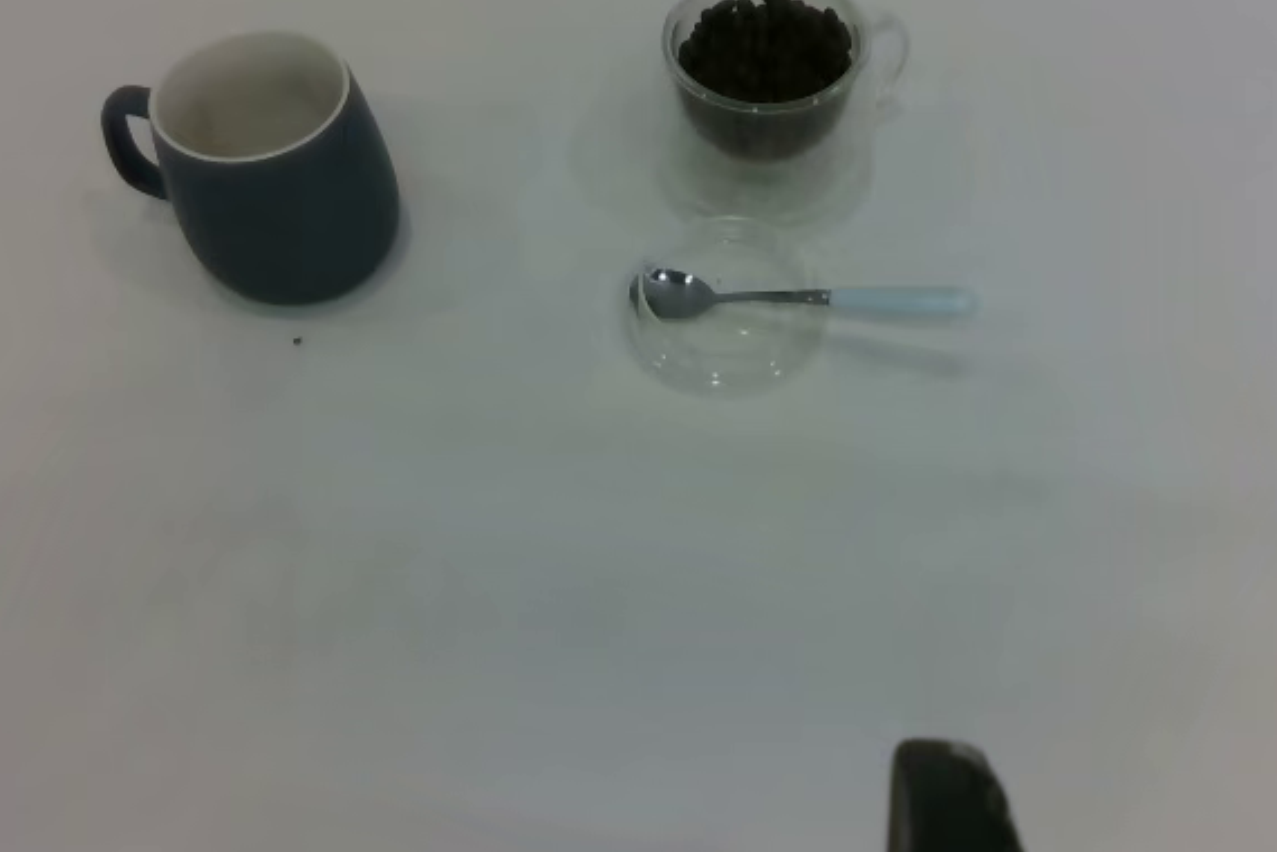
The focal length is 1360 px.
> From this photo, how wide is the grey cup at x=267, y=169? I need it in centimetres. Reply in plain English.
The real-world width of the grey cup at x=267, y=169 is close to 9.2 centimetres.
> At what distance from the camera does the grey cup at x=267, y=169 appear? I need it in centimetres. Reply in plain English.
The depth of the grey cup at x=267, y=169 is 53.5 centimetres.
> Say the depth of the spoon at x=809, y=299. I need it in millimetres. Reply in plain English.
The spoon at x=809, y=299 lies at roughly 596 millimetres from the camera.
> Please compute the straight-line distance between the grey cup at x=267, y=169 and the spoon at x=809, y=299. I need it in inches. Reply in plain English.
From the grey cup at x=267, y=169 to the spoon at x=809, y=299 it is 9.1 inches.
